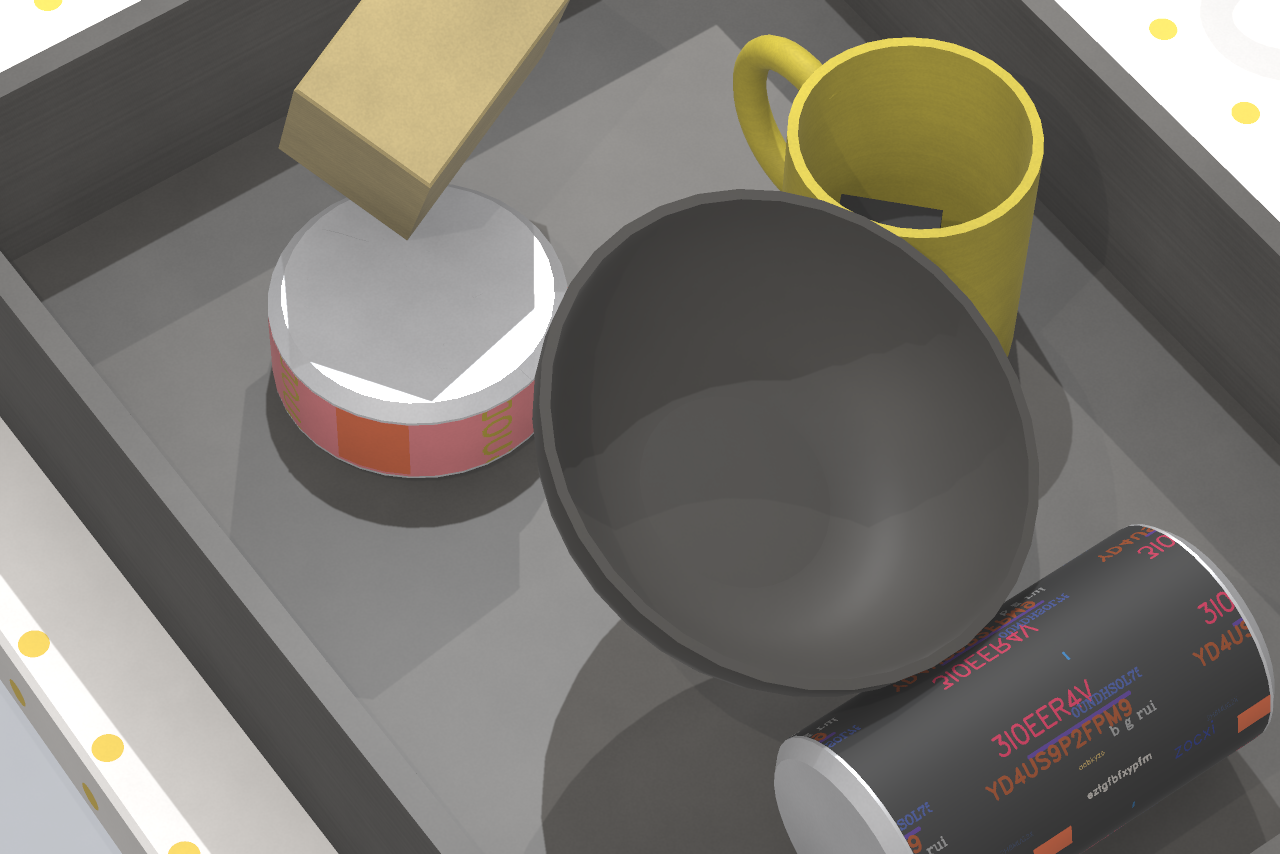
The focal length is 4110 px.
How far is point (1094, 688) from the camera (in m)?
1.053
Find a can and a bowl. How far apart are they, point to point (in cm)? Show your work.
Can: pixel (414, 333), depth ≈ 114.8 cm
Bowl: pixel (784, 444), depth ≈ 110.9 cm
Gap across the image ≈ 10.7 cm
Depth gap = 114.8 − 110.9 = 3.9 cm
Distance = √(gap across the image² + depth gap²) = √(10.7² + 3.9²) = 11.4 cm
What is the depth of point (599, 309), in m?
1.082
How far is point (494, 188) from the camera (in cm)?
122.2
